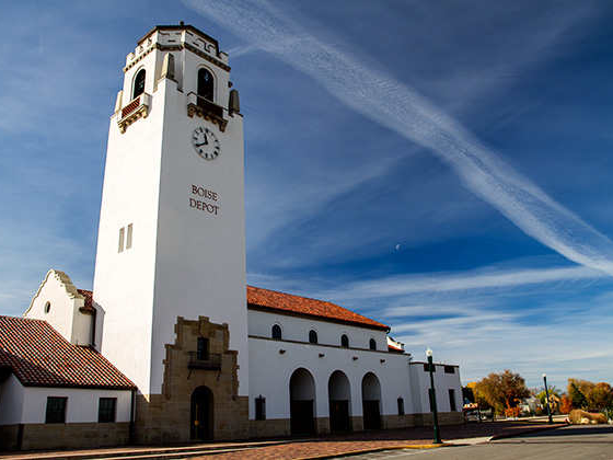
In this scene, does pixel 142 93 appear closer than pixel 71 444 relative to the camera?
No

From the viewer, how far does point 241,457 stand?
17.5m

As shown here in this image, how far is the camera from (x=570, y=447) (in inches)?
728

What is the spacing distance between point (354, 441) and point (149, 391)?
35.7ft

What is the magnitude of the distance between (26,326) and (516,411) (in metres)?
65.0

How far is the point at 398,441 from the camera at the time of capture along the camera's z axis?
2396 cm

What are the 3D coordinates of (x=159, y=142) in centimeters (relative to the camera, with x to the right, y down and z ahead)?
(-867, -512, 2708)

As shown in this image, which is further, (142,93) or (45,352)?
(142,93)

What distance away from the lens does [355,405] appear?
35768mm

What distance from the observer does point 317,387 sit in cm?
3344

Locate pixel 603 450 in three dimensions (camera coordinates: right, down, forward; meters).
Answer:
(10.67, 7.92, 16.60)

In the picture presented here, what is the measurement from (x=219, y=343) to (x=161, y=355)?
11.8 feet

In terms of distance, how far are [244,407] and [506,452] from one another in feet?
48.1

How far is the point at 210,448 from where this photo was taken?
20.6m

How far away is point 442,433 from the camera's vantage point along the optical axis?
31404mm

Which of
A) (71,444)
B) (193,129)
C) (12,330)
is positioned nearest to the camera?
(71,444)

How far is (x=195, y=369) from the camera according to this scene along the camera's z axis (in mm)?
24861

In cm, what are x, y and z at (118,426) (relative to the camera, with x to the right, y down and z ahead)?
(-919, 962, 2250)

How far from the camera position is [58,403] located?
68.2 feet

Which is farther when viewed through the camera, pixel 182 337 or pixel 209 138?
pixel 209 138

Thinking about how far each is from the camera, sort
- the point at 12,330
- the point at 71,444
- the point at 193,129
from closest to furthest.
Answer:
the point at 71,444, the point at 12,330, the point at 193,129

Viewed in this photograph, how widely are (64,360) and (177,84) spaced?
1731cm

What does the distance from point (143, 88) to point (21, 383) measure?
63.2ft
